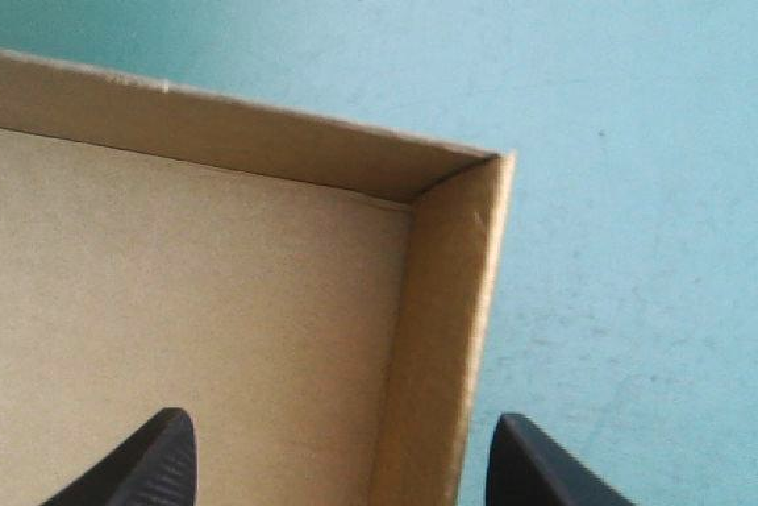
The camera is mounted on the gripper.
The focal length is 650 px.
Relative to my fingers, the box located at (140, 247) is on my left.
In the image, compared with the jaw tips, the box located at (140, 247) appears higher.
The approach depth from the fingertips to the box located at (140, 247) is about 0.116 m.
